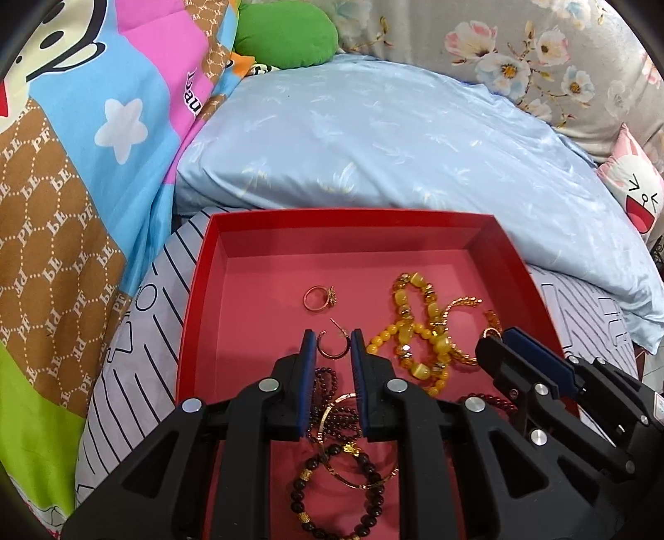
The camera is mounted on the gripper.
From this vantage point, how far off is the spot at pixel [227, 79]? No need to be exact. Maybe 14in.
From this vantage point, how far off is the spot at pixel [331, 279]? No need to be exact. Maybe 8in.
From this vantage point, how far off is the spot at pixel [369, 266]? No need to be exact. Maybe 8in.
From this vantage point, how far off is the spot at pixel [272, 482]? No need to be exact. Maybe 4in.
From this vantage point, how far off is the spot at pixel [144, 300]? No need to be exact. Maybe 7in.
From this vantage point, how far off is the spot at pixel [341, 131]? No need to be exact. Maybe 11in.
